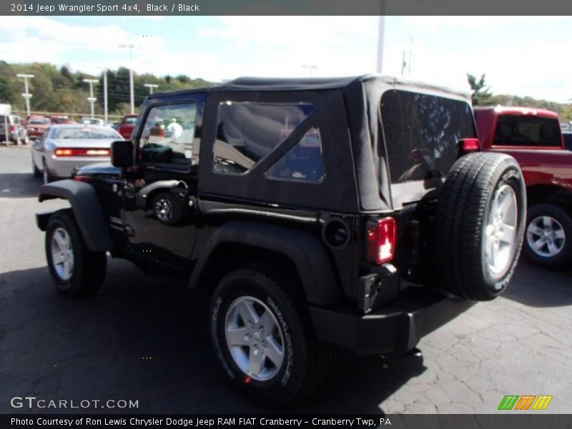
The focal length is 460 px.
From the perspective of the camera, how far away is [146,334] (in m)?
3.76

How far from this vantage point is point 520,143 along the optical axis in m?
6.74

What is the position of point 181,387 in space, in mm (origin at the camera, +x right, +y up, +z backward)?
(-683, -1133, -3041)

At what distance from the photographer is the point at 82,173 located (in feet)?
15.1

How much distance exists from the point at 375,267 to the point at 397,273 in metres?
0.24

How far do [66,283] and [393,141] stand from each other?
3424 millimetres

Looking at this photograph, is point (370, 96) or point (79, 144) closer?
point (370, 96)

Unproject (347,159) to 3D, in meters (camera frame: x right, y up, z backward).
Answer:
(0.32, 0.29, -2.46)

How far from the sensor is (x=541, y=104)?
4488 cm

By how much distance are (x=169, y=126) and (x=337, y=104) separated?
1.62 m

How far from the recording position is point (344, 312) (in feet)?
8.00

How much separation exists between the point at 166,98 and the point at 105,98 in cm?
6154

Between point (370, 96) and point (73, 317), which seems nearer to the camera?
point (370, 96)

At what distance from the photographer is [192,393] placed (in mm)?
2969

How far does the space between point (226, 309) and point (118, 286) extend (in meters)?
2.34

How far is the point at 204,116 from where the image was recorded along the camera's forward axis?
3219mm

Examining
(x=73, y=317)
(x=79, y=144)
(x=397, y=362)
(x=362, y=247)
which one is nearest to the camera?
(x=362, y=247)

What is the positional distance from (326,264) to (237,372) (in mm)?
1001

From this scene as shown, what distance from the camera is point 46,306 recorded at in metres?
4.28

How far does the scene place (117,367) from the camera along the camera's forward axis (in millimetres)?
3254

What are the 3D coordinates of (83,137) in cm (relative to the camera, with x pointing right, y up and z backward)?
(-471, 178, -1076)

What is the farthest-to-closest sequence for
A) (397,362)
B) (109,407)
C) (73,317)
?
(73,317)
(397,362)
(109,407)

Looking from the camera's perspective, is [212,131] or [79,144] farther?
[79,144]
